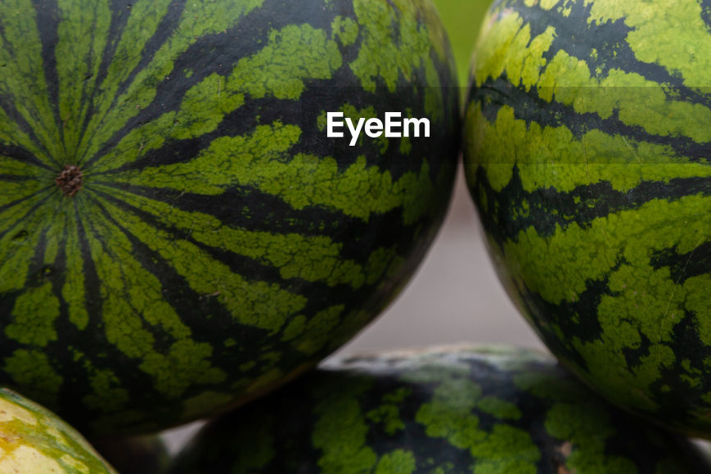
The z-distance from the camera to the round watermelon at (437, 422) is 64.6 cm.
